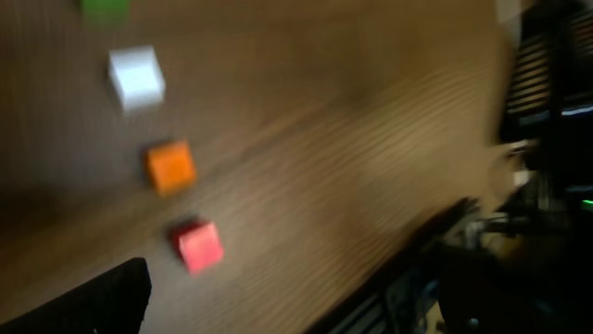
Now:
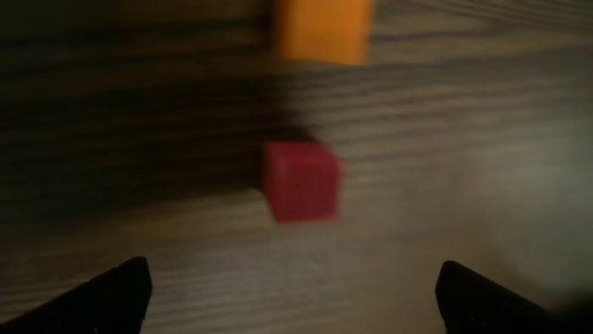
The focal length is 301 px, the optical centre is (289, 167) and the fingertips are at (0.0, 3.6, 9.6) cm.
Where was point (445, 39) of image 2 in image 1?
[239, 135]
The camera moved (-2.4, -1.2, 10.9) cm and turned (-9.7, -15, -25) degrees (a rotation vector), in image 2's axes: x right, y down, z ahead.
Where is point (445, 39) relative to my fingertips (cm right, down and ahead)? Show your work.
In image 1: (239, 135)
Lens distortion: small
With the camera's turn undone = (239, 135) rotated by (9.7, 15, 25) degrees = (346, 82)
Disparity in x = 346 - 445 = -99 px
Pixels from centre = 346 - 289 = 57 px
Depth = (focal length * move right - pixels from centre * move ahead) / disparity = (301 * (-2.4) - 57 * 10.9) / (-99) = (-722.4 - 621.3) / (-99) = -1343.7 / (-99) = 13.6 cm
Right of the camera = (x - centre x) * depth / focal length = (445 - 289) * 13.6 / 301 = 7.0 cm
Down from the camera = (y - centre y) * depth / focal length = (39 - 167) * 13.6 / 301 = -5.8 cm
From the fingertips = (right, down, depth) - fingertips = (7.0, -5.8, 13.6) - (0.0, 3.6, 9.6) = (7.0, -9.4, 4.0) cm
Between the fingers? no
